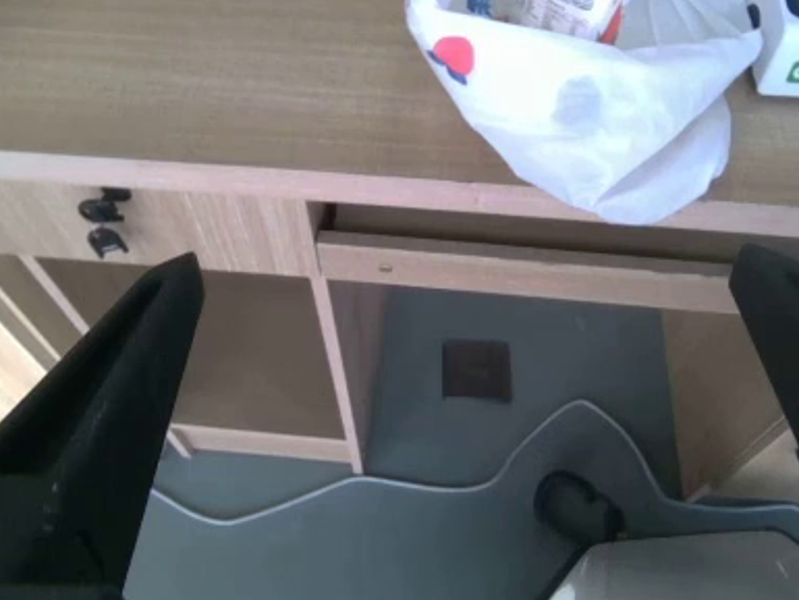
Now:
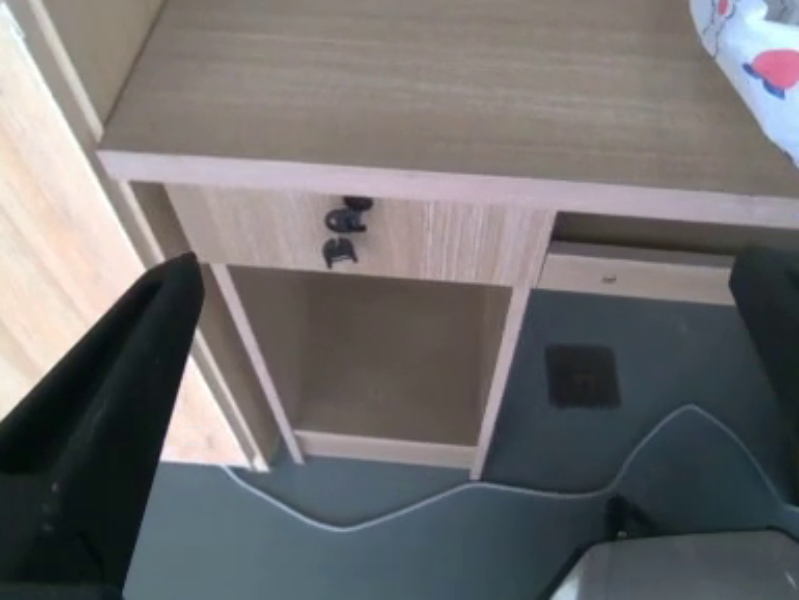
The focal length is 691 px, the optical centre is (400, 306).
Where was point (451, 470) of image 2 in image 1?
[334, 464]
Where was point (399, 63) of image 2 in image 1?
[160, 56]
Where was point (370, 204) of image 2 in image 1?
[128, 195]
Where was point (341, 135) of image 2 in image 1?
[83, 126]
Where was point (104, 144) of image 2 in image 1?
out of view
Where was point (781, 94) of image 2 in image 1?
[463, 80]
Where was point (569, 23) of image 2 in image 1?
[340, 17]
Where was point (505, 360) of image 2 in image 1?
[334, 351]
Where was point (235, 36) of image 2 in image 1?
[8, 31]
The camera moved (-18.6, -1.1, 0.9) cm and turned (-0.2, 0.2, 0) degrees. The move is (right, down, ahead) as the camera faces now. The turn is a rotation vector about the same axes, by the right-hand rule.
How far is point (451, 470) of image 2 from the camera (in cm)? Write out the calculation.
Same point in image 1: (334, 464)
Lens distortion: small
Corrected for the turn = (334, 464) rotated by (0.2, -0.2, 0) degrees = (332, 462)
Disparity in x = 332 - 451 = -119 px
Pixels from centre = 332 - 400 = -68 px
Depth = (focal length · move right - pixels from centre · move ahead) / disparity = (691 · (-18.6) - (-68) · 0.9) / (-119) = (-12852.6 - (-61.2)) / (-119) = -12791.4 / (-119) = 107.5 cm
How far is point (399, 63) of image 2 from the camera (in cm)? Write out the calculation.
Same point in image 1: (160, 56)
Lens distortion: small
Corrected for the turn = (160, 56) rotated by (0.2, -0.2, 0) degrees = (157, 53)
Disparity in x = 157 - 399 = -242 px
Pixels from centre = 157 - 400 = -243 px
Depth = (focal length · move right - pixels from centre · move ahead) / disparity = (691 · (-18.6) - (-243) · 0.9) / (-242) = (-12852.6 - (-218.7)) / (-242) = -12633.9 / (-242) = 52.2 cm
